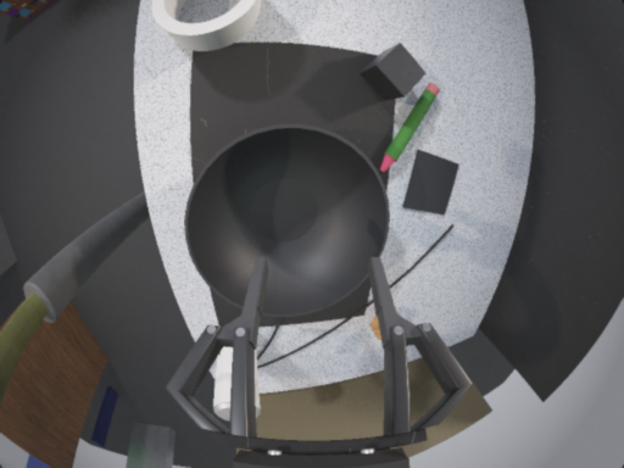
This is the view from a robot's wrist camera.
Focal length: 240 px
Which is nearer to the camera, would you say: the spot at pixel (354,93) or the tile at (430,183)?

The spot at pixel (354,93), it seems.

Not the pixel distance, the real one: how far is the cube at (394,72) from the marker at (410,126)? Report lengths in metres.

About 0.069 metres.

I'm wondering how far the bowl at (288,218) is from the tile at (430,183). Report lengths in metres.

roughly 0.190 metres

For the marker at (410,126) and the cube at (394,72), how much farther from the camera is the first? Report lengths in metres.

It's 0.051 metres farther away.

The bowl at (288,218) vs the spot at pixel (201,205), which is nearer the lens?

The spot at pixel (201,205) is closer to the camera.

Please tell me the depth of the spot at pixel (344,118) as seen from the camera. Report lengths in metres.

The spot at pixel (344,118) sits about 0.235 metres away.

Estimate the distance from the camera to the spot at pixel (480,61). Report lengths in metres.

It's roughly 0.226 metres from the lens.

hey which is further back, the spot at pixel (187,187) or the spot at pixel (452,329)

The spot at pixel (452,329), by depth.

